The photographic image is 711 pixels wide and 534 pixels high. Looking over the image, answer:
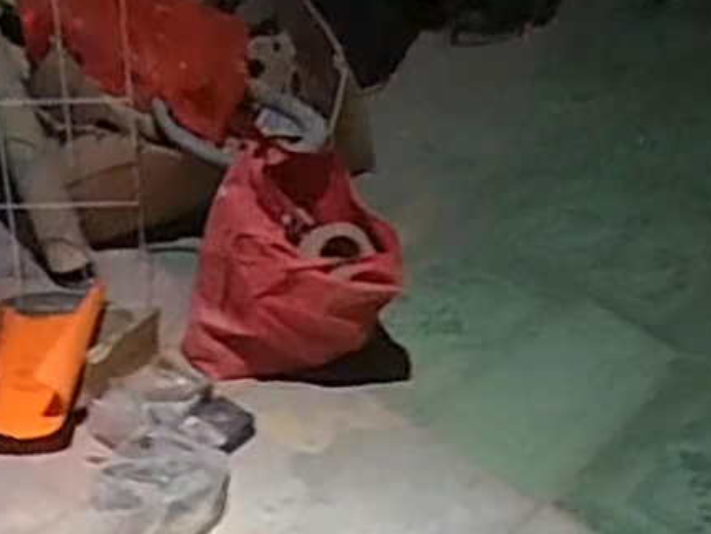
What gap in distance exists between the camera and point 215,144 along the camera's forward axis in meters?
1.589

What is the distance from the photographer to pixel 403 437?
4.698 feet

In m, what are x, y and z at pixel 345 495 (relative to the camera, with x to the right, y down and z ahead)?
(-0.012, 0.278, 1.366)

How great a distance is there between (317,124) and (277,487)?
71.2 cm

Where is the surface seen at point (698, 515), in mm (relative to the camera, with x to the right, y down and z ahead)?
(417, 303, 1395)

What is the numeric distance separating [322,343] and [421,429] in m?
0.167

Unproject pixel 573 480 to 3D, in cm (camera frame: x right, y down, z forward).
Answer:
(27.2, 26.7, 142.2)

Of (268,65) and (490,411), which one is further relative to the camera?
(268,65)

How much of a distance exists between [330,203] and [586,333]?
1.409 ft

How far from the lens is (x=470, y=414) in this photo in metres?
1.472

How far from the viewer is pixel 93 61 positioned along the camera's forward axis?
60.10 inches

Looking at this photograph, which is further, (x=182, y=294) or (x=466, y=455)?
(x=182, y=294)

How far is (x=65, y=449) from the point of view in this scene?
136.5 cm

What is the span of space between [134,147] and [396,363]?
0.470 meters

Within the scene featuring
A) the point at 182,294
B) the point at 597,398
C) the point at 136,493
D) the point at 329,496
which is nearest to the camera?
the point at 136,493

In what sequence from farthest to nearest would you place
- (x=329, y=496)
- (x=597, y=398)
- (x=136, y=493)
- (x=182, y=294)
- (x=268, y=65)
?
(x=268, y=65) → (x=182, y=294) → (x=597, y=398) → (x=329, y=496) → (x=136, y=493)

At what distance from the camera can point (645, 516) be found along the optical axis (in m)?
1.390

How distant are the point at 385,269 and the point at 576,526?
0.383 metres

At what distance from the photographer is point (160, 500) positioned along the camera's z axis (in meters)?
1.230

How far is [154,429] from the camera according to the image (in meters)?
1.316

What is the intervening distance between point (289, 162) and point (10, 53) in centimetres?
43.8

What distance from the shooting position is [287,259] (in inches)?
54.52

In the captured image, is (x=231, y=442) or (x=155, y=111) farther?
(x=155, y=111)
